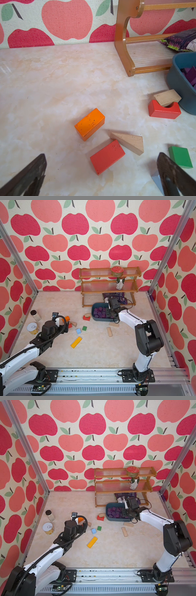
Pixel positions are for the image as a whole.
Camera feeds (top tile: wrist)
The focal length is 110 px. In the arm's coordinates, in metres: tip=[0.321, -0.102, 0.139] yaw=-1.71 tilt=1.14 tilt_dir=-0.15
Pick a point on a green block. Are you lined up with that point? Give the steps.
Green block: pixel (180, 156)
Where the gripper would land if lowered straight down: (99, 172)
Gap right in the image ≈ 0.146 m
Gap up in the image ≈ 0.022 m
Image right, in the arm's axes = (cos(yaw), sin(yaw)) = (cos(-1.71), sin(-1.71)) = (-0.139, -0.990)
Image up, in the arm's axes = (-sin(yaw), cos(yaw)) = (0.990, -0.139)
Move = gap right · image right + gap up · image up = 0.146 · (-0.139, -0.990) + 0.022 · (0.990, -0.139) = (0.001, -0.148) m
Goal = tip + move = (0.321, -0.102) + (0.001, -0.148) = (0.322, -0.250) m
Distance to move = √(0.001² + (-0.148)²) = 0.148 m
Lined up (within 0.02 m)? 0.148 ≥ 0.02, so no
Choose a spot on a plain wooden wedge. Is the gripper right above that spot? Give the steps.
Plain wooden wedge: pixel (129, 142)
Where the gripper would land if lowered straight down: (99, 172)
Gap right in the image ≈ 0.055 m
Gap up in the image ≈ 0.042 m
Image right, in the arm's axes = (cos(yaw), sin(yaw)) = (cos(-1.71), sin(-1.71)) = (-0.139, -0.990)
Image up, in the arm's axes = (-sin(yaw), cos(yaw)) = (0.990, -0.139)
Move = gap right · image right + gap up · image up = 0.055 · (-0.139, -0.990) + 0.042 · (0.990, -0.139) = (0.034, -0.060) m
Goal = tip + move = (0.321, -0.102) + (0.034, -0.060) = (0.355, -0.162) m
Distance to move = √(0.034² + (-0.060)²) = 0.069 m
Lined up (within 0.02 m)? 0.069 ≥ 0.02, so no
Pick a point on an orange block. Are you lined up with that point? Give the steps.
Orange block: pixel (89, 123)
Where the gripper would land if lowered straight down: (99, 172)
Gap right in the image ≈ -0.020 m
Gap up in the image ≈ 0.076 m
Image right, in the arm's axes = (cos(yaw), sin(yaw)) = (cos(-1.71), sin(-1.71)) = (-0.139, -0.990)
Image up, in the arm's axes = (-sin(yaw), cos(yaw)) = (0.990, -0.139)
Move = gap right · image right + gap up · image up = -0.020 · (-0.139, -0.990) + 0.076 · (0.990, -0.139) = (0.078, 0.009) m
Goal = tip + move = (0.321, -0.102) + (0.078, 0.009) = (0.399, -0.093) m
Distance to move = √(0.078² + 0.009²) = 0.079 m
Lined up (within 0.02 m)? 0.079 ≥ 0.02, so no
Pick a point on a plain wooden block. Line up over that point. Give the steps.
Plain wooden block: pixel (166, 99)
Where the gripper would land if lowered straight down: (99, 172)
Gap right in the image ≈ 0.157 m
Gap up in the image ≈ 0.132 m
Image right, in the arm's axes = (cos(yaw), sin(yaw)) = (cos(-1.71), sin(-1.71)) = (-0.139, -0.990)
Image up, in the arm's axes = (-sin(yaw), cos(yaw)) = (0.990, -0.139)
Move = gap right · image right + gap up · image up = 0.157 · (-0.139, -0.990) + 0.132 · (0.990, -0.139) = (0.109, -0.174) m
Goal = tip + move = (0.321, -0.102) + (0.109, -0.174) = (0.430, -0.276) m
Distance to move = √(0.109² + (-0.174)²) = 0.205 m
Lined up before moving (within 0.02 m)? 0.205 ≥ 0.02, so no
